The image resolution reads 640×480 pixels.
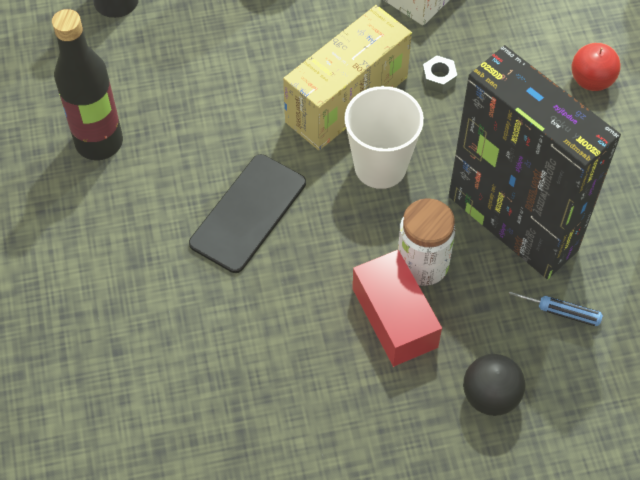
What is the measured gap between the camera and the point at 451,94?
1.602m

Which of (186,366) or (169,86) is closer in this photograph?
(186,366)

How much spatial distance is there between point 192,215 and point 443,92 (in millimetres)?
357

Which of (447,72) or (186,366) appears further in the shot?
(447,72)

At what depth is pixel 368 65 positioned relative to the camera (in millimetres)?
1510

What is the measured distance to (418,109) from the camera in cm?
146.5

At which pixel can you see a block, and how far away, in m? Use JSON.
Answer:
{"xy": [396, 308], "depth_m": 1.397}

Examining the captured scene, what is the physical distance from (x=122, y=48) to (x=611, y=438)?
30.77 inches

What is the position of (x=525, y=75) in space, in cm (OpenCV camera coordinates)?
(21.3, -17.0, 131.3)

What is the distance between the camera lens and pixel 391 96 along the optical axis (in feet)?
4.883

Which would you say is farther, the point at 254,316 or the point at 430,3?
the point at 430,3

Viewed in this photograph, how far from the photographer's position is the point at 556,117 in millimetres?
1287

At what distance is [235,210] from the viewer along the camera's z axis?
1.509 meters

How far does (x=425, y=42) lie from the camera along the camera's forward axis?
164.3 centimetres

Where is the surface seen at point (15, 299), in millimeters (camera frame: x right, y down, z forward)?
(-351, 69, 1460)

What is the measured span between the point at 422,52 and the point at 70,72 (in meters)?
0.469

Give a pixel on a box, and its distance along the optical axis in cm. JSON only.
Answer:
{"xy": [345, 75], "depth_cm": 150.2}

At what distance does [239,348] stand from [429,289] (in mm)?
230

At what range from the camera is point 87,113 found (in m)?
1.468
